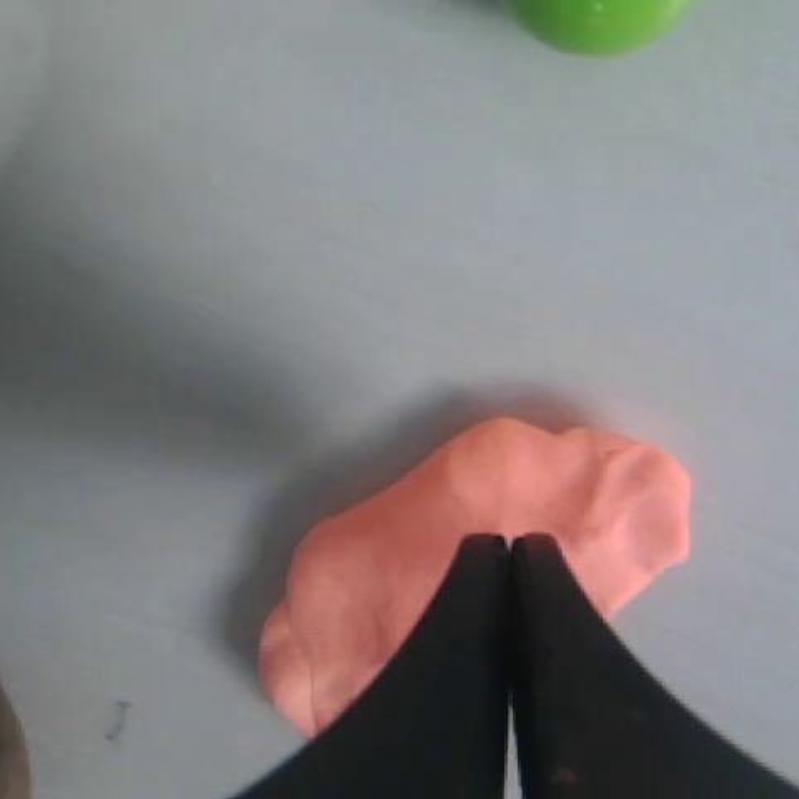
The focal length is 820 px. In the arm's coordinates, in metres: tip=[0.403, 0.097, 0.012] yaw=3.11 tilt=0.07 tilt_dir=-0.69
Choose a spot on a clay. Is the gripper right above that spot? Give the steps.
Clay: at (606, 491)
Going straight down, the gripper lands at: (516, 528)
Gap right in the image ≈ 0.015 m
Gap up in the image ≈ 0.007 m
Image right, in the arm's axes = (cos(yaw), sin(yaw)) = (cos(3.11), sin(3.11)) = (-1.000, 0.032)
Image up, in the arm's axes = (-sin(yaw), cos(yaw)) = (-0.032, -1.000)
Move = gap right · image right + gap up · image up = 0.015 · (-1.000, 0.032) + 0.007 · (-0.032, -1.000) = (-0.015, -0.007) m
New position = tip + move = (0.403, 0.097) + (-0.015, -0.007) = (0.388, 0.090) m
Distance to move = √((-0.015)² + (-0.007)²) = 0.017 m
Lined up (within 0.02 m)? 0.017 < 0.02, so yes
